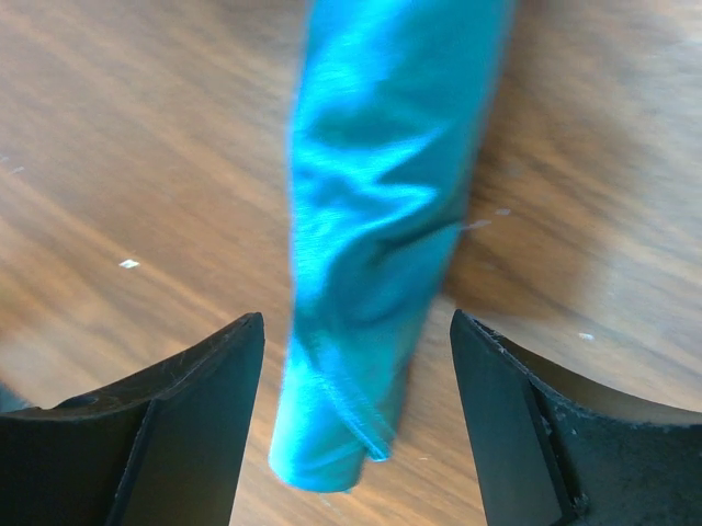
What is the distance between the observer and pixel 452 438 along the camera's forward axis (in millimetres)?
191

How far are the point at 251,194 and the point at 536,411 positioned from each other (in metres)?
0.130

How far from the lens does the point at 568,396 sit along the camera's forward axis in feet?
0.259

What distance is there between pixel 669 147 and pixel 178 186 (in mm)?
172

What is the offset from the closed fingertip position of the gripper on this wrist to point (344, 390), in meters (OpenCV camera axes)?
(-0.004, 0.024, 0.000)

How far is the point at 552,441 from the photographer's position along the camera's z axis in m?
0.072

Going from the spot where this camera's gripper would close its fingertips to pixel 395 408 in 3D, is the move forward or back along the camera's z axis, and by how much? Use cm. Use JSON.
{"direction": "forward", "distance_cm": 3.1}

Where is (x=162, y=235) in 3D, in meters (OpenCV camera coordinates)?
(-0.091, -0.016, 0.199)

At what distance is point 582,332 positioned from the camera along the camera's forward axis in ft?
0.474

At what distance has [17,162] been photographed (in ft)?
0.700

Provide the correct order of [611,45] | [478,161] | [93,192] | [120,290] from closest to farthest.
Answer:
1. [611,45]
2. [478,161]
3. [93,192]
4. [120,290]

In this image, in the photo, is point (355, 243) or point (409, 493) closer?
point (355, 243)

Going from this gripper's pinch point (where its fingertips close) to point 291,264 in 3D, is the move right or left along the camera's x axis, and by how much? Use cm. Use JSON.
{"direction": "left", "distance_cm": 2.7}

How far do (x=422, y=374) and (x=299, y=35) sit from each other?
0.133 m

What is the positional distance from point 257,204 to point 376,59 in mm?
83

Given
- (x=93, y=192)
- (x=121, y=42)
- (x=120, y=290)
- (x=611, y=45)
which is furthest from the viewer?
(x=120, y=290)

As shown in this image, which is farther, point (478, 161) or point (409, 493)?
point (409, 493)

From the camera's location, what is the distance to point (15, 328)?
11.78 inches

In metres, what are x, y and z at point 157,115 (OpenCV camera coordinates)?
(-0.079, -0.061, 0.168)

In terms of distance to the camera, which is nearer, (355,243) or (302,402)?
(355,243)

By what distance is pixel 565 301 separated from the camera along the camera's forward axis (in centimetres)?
14.2

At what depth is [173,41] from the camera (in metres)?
0.150

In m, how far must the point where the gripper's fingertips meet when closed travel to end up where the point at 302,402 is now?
0.039

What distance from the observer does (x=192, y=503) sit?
8.7 cm

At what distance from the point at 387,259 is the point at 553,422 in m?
0.069

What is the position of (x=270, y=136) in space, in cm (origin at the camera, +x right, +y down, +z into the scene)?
(-3.2, -4.8, 15.4)
